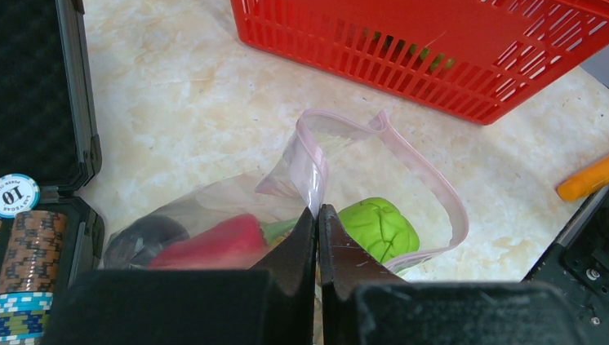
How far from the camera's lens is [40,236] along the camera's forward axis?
305mm

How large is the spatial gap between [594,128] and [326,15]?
457mm

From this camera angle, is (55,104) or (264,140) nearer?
(55,104)

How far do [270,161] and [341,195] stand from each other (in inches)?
3.78

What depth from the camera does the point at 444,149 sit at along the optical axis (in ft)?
1.550

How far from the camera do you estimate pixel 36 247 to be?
11.85 inches

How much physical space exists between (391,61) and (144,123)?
0.314 metres

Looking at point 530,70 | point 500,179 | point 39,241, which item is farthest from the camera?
point 500,179

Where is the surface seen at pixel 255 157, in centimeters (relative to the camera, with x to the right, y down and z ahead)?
(-6.0, -1.8, 43.4)

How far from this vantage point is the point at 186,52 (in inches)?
19.36

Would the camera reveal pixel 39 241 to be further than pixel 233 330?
Yes

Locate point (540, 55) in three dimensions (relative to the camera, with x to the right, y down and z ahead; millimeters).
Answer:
(252, -125, 359)

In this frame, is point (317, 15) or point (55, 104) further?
point (317, 15)

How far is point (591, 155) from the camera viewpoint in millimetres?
498

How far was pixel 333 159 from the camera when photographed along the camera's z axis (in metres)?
0.446

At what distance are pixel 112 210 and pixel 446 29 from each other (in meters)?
0.406

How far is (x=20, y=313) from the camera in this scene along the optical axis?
0.279 metres

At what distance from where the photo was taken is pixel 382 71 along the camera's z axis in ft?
1.482

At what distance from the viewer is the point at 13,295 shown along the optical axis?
28.2 cm

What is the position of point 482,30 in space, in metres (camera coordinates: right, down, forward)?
(0.182, -0.145, 0.348)

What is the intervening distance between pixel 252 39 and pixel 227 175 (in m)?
0.200

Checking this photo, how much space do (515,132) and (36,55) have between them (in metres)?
0.581

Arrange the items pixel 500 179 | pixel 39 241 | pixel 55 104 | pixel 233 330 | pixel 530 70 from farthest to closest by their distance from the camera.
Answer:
1. pixel 500 179
2. pixel 530 70
3. pixel 55 104
4. pixel 39 241
5. pixel 233 330
